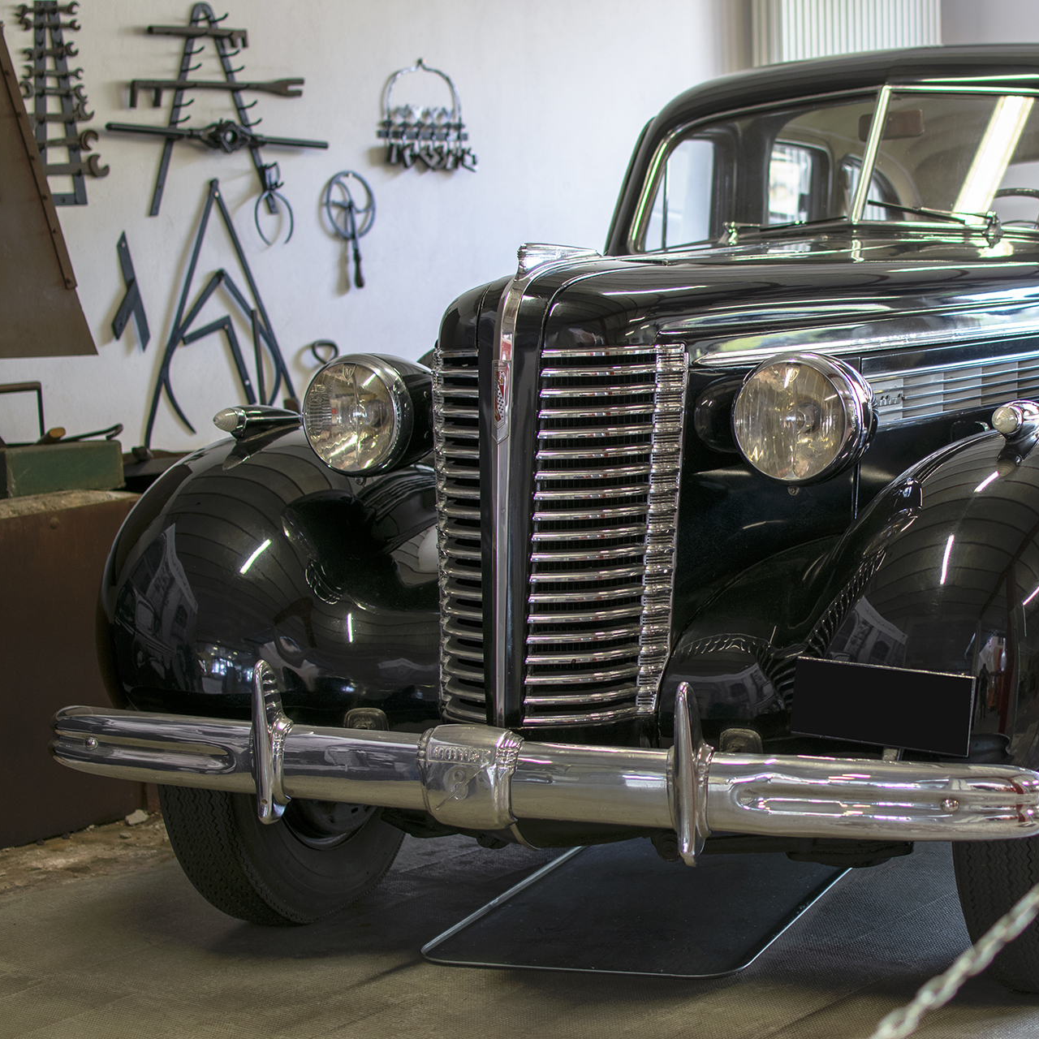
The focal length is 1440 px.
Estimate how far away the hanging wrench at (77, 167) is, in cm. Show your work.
Opposite edges: (45, 167), (109, 167)
Real size across the line of sight ≈ 23.2 cm
Size in pixels = 109 - 45 = 64 px
Depth = focal length · real size / size in pixels = 1440 · 23.2 / 64 = 522.0 cm
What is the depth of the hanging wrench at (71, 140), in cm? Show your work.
Opposite edges: (39, 147), (97, 133)
Real size across the line of sight ≈ 21.8 cm
Size in pixels = √((97 - 39)² + (147 - 133)²) = 60 px
Depth = focal length · real size / size in pixels = 1440 · 21.8 / 60 = 523.2 cm
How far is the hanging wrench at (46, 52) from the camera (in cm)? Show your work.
Opposite edges: (24, 53), (78, 50)
Real size across the line of sight ≈ 18.8 cm
Size in pixels = √((78 - 24)² + (53 - 50)²) = 54 px
Depth = focal length · real size / size in pixels = 1440 · 18.8 / 54 = 501.3 cm
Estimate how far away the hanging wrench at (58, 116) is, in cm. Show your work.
Opposite edges: (33, 118), (93, 115)
Real size across the line of sight ≈ 21.5 cm
Size in pixels = √((93 - 33)² + (118 - 115)²) = 60 px
Depth = focal length · real size / size in pixels = 1440 · 21.5 / 60 = 516.0 cm
